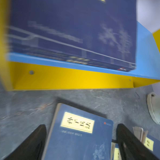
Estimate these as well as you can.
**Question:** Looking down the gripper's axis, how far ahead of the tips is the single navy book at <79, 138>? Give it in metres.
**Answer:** Around 0.075 metres.

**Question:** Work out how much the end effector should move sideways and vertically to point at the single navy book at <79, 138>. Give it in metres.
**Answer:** 0.000 metres left, 0.133 metres down.

